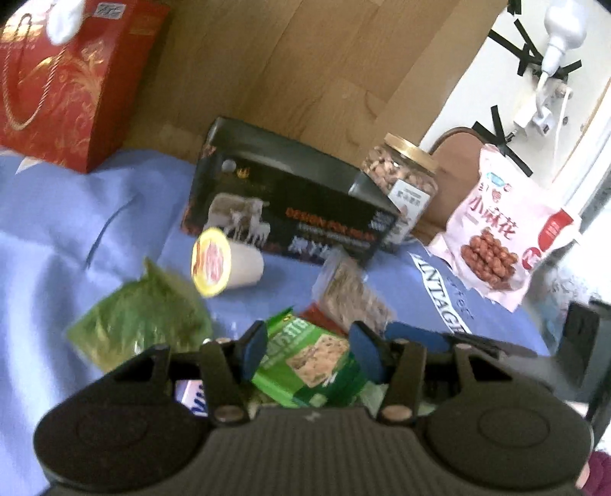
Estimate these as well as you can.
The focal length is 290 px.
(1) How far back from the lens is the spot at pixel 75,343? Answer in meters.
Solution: 0.115
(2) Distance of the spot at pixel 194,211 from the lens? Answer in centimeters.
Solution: 22.4
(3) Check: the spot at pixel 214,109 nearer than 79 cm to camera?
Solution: yes
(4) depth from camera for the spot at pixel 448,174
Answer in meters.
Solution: 0.436
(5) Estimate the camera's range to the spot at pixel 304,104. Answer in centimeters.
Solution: 34.7
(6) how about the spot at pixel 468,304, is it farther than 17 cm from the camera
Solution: yes
